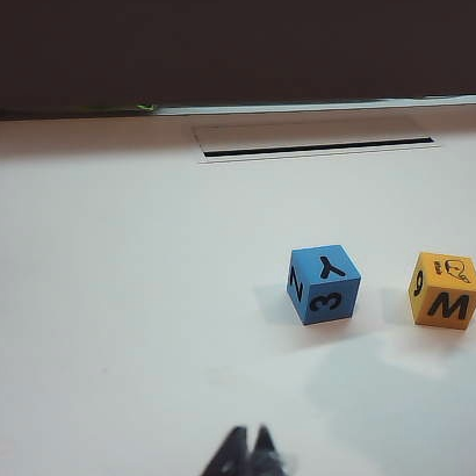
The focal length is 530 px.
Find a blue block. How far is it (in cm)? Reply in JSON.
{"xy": [324, 286], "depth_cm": 46.1}
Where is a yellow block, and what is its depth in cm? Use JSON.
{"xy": [444, 289], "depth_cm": 47.5}
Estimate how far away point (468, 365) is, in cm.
46.7
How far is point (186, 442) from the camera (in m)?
0.38
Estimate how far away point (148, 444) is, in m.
0.37
